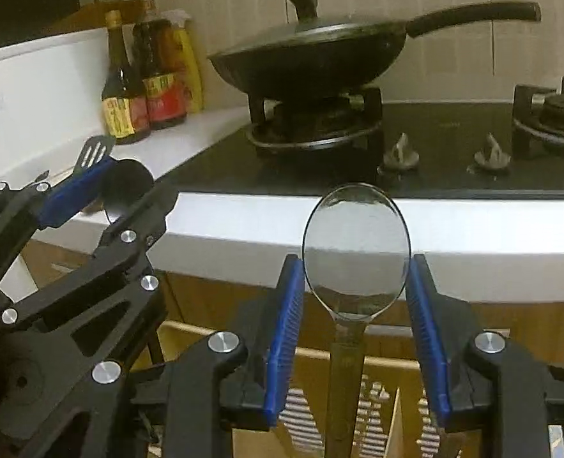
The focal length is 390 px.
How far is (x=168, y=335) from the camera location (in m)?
0.206

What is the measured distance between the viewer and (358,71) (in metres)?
0.480

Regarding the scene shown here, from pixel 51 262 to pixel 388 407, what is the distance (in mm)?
569

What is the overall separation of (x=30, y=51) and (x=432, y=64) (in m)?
0.814

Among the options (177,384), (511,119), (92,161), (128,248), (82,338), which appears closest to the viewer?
(177,384)

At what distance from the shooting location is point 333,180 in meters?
0.417

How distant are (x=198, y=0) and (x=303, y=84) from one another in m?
0.564

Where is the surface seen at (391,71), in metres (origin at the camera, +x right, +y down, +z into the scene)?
(0.226, -0.333, 0.762)

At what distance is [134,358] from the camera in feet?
0.420

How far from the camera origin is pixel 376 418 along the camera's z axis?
17.4 centimetres

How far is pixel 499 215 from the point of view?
0.299 metres

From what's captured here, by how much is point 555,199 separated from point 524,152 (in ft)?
0.384

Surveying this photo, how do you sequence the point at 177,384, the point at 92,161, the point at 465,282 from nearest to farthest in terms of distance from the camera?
the point at 177,384 < the point at 465,282 < the point at 92,161

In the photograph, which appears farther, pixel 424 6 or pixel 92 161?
pixel 424 6

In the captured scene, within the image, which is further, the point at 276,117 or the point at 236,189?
the point at 276,117

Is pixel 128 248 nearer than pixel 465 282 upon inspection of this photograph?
Yes

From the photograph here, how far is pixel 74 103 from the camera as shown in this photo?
27.64 inches

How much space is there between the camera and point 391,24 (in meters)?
0.435

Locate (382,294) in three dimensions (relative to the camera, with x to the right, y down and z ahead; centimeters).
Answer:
(3.2, 2.1, 12.2)

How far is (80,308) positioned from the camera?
0.442 ft

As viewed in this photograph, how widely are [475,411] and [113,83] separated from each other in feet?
2.681

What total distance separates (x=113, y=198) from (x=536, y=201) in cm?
33.9

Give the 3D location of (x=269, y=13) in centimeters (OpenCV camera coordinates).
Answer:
(-4.4, -48.2, 79.8)
